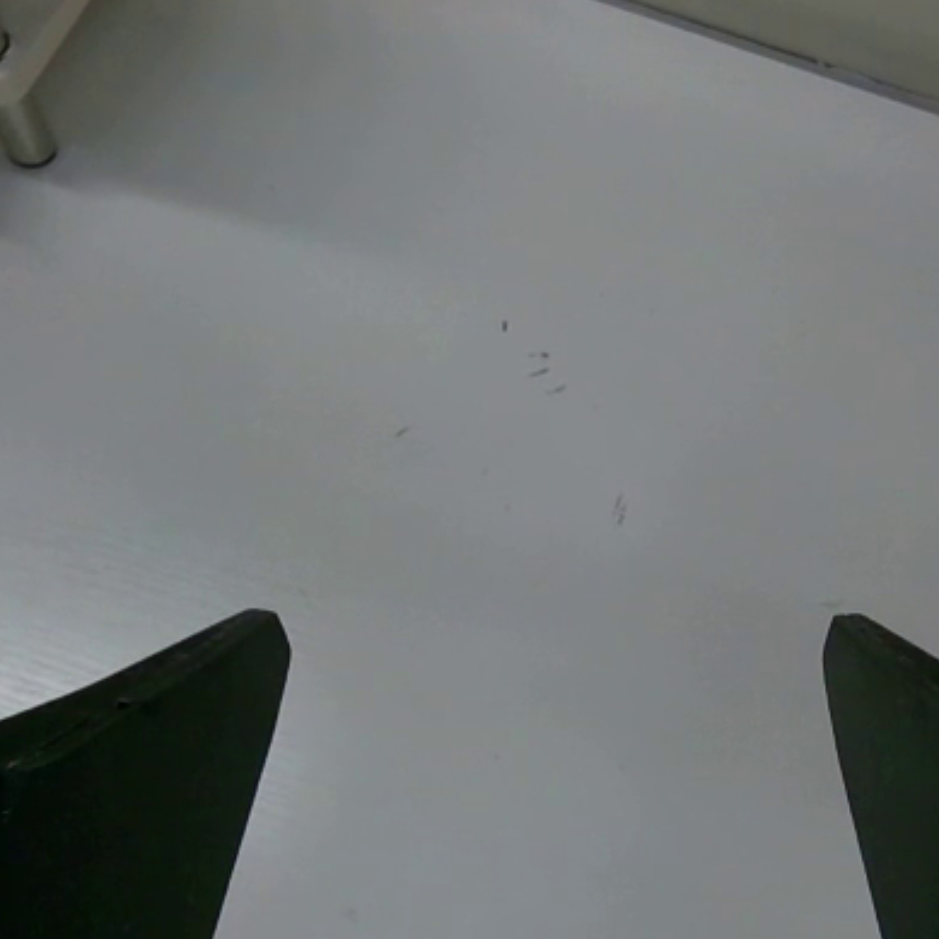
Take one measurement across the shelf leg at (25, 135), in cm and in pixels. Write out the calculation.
True span ≈ 3.3 cm
Endpoints: (11, 104), (39, 165)
Span in the image = √((39 - 11)² + (165 - 104)²) = 67 px
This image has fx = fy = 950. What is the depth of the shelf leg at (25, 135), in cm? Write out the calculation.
Distance = focal length × true span / span in the image = 950 × 3.3 / 67 = 46.8 cm
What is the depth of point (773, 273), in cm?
57.2
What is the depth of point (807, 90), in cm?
64.5
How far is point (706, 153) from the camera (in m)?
0.602
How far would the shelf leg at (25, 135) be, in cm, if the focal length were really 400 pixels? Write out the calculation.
Distance = focal length × true span / span in the image = 400 × 3.3 / 67 = 19.7 cm
